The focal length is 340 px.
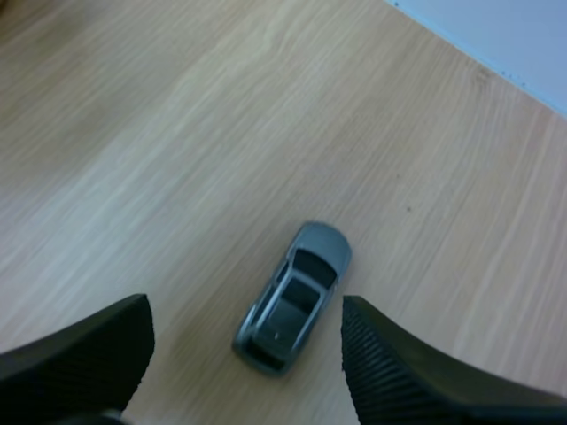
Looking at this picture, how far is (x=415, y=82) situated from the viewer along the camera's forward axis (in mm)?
205

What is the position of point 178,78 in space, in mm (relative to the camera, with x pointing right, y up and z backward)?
(-57, 74, -182)

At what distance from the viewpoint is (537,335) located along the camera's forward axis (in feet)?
0.55

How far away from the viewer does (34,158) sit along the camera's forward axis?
0.518 feet

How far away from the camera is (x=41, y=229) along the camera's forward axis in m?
0.15

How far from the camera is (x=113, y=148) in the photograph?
0.17m

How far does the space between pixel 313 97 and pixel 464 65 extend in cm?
10.5

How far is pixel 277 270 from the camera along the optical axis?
14.3 centimetres

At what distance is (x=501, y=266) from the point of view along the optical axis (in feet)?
0.58

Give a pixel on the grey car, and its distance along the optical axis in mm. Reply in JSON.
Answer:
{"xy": [294, 297], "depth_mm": 134}

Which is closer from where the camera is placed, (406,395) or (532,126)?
(406,395)

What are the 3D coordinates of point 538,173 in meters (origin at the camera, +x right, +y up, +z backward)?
(0.147, 0.024, -0.198)

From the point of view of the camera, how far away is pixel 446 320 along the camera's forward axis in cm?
16.3

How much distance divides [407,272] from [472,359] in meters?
0.05

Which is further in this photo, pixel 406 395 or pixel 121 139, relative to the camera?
pixel 121 139

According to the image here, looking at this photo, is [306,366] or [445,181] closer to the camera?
[306,366]

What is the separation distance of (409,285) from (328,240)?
0.05 m
